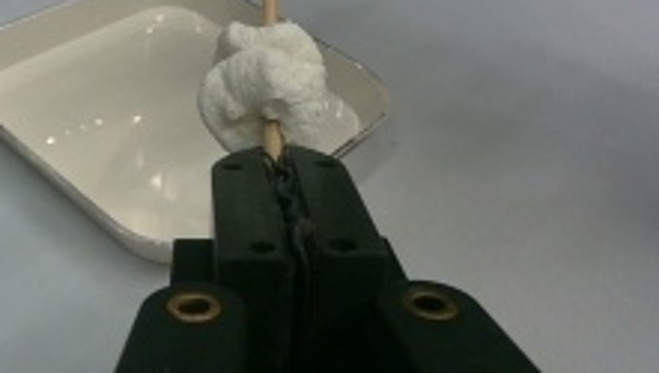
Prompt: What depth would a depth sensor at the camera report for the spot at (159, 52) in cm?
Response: 31.1

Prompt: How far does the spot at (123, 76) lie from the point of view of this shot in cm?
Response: 29.1

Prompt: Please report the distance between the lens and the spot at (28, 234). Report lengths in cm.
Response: 22.0

